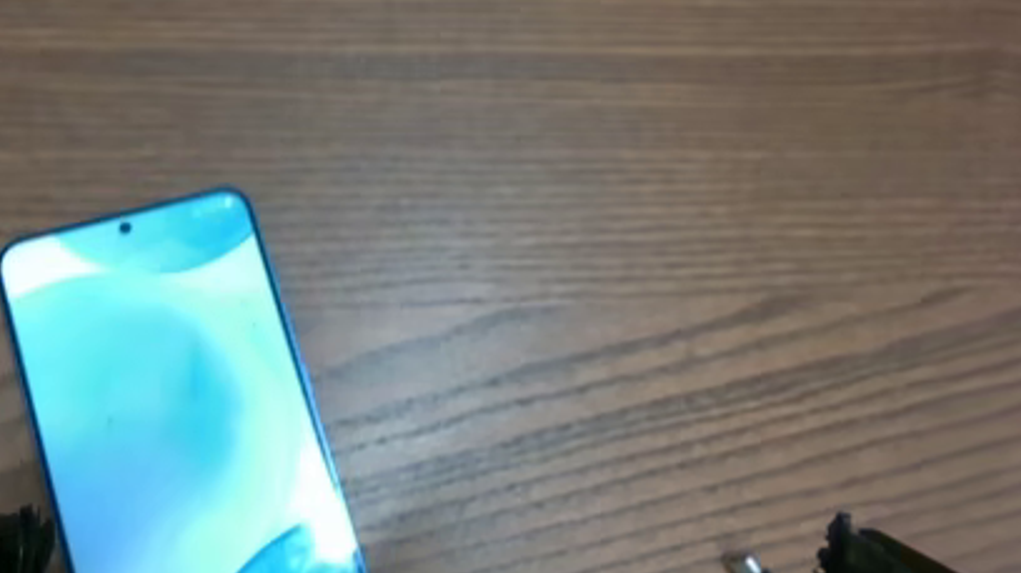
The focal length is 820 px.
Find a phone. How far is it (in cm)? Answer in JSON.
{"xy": [208, 539], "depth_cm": 22.4}
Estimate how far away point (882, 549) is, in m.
0.085
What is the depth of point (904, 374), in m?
0.293
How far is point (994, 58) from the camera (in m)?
0.341
